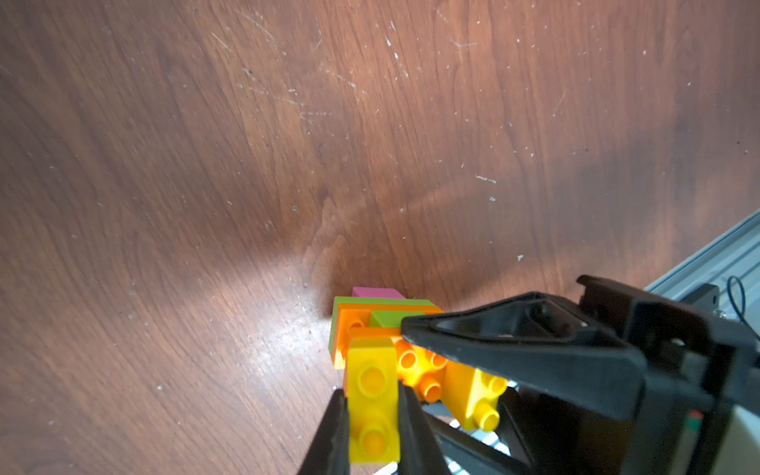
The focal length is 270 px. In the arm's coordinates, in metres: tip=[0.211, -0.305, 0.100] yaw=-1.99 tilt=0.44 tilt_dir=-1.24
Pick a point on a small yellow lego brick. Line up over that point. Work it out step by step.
Small yellow lego brick: at (370, 358)
Where the gripper would land: (345, 333)
Offset right in the picture ~ -0.005 m, ignoring height (the point only appears right of the landing spot because of the viewpoint)
Offset up in the picture ~ 0.022 m, ignoring height (the point only appears below the landing spot because of the viewpoint)
Picture right, in the arm's axes = (cos(yaw), sin(yaw)) = (cos(-1.99), sin(-1.99)) = (-0.407, -0.913)
Picture up, in the arm's axes = (-sin(yaw), cos(yaw)) = (0.913, -0.407)
Move = offset right * picture right + offset up * picture up = -0.005 * (-0.407, -0.913) + 0.022 * (0.913, -0.407) = (0.022, -0.004) m
Target = tip + move = (0.211, -0.305) + (0.022, -0.004) = (0.233, -0.309) m
Length of the move = sqrt(0.022**2 + (-0.004)**2) = 0.022 m
Already lined up (within 0.02 m)? 0.022 >= 0.02, so no
